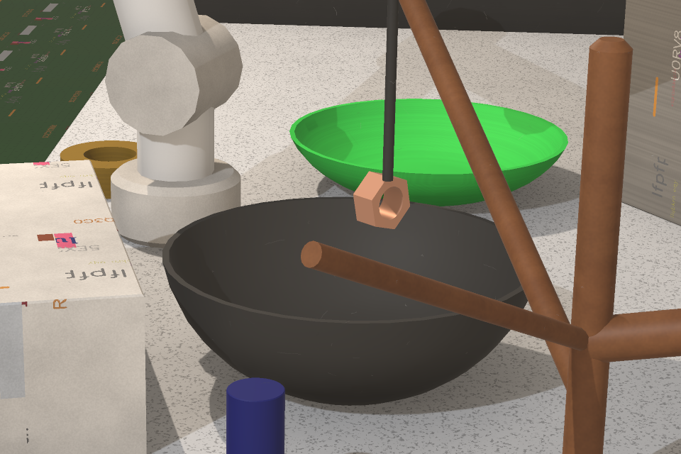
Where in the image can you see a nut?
(389,204)

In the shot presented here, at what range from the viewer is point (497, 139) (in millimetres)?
1151

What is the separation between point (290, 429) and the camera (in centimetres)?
77.4

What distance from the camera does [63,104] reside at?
3.917 metres

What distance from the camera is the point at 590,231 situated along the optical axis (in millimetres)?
405

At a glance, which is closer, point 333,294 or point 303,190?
point 333,294

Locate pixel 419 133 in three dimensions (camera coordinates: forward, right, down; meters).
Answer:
(1.167, 0.051, -0.060)

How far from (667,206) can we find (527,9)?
0.506 metres

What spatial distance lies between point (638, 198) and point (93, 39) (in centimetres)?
356.7

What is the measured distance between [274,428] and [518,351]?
22.0 cm

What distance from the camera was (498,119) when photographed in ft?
3.801

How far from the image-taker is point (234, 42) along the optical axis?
1007 mm

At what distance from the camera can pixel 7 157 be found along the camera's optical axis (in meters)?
3.527

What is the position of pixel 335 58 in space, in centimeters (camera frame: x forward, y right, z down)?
(142.9, -0.4, -13.3)

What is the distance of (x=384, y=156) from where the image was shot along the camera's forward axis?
22.07 inches

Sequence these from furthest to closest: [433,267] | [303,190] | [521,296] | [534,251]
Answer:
[303,190], [433,267], [521,296], [534,251]

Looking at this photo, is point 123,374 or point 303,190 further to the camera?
point 303,190

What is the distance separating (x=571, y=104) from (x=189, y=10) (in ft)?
1.365
